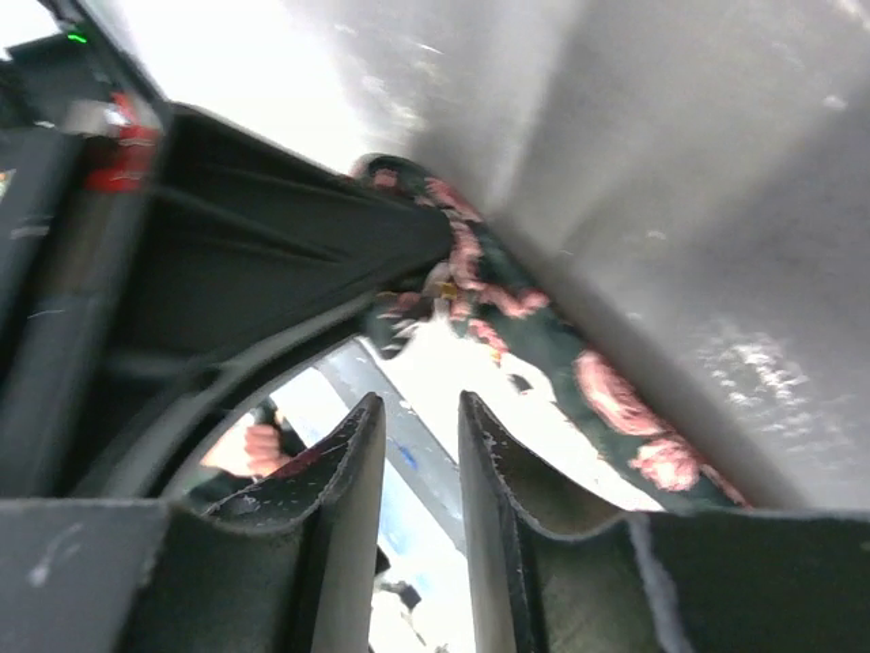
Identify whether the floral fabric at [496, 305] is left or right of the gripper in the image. Right.
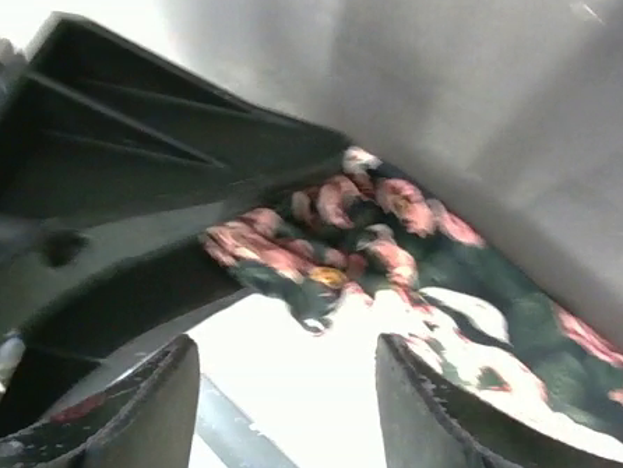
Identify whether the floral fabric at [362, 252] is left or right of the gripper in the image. Right.
